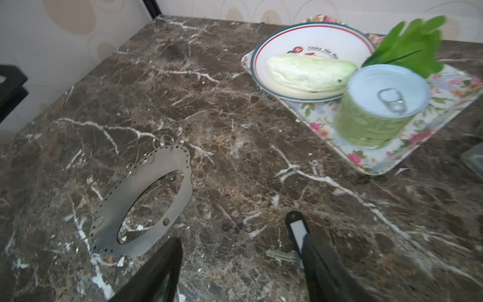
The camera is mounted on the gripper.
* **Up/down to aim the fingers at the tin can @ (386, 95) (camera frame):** up
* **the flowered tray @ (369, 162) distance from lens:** 20.9 cm
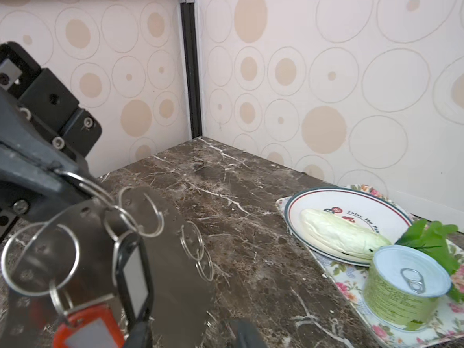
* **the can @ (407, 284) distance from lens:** 30.1 cm
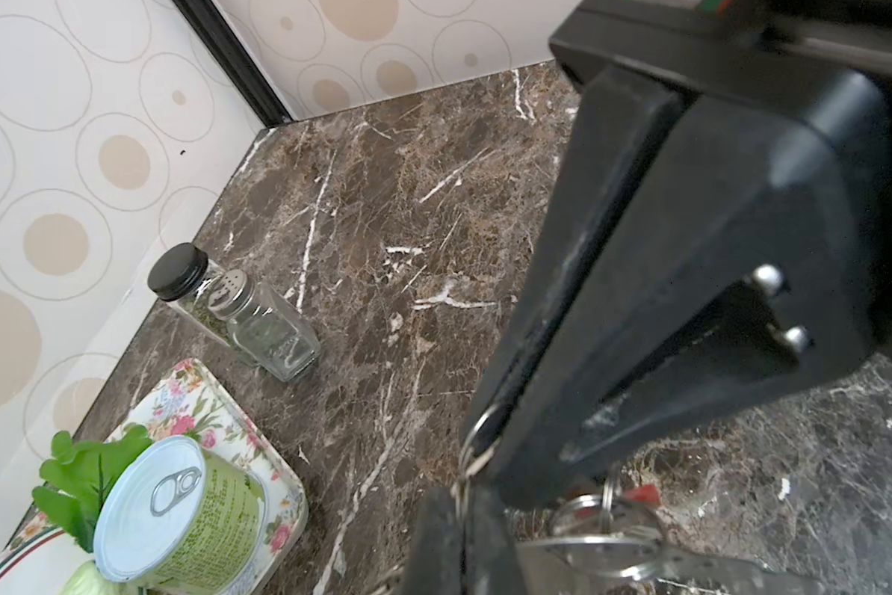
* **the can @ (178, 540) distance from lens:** 27.8 cm
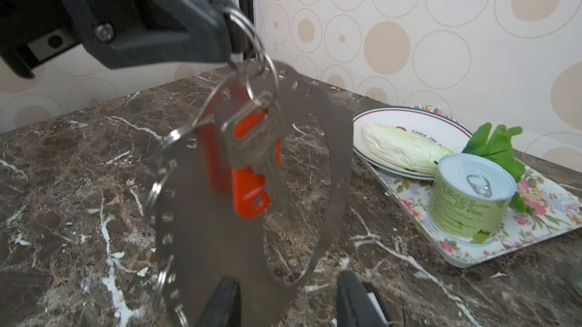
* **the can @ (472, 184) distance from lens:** 31.2 cm
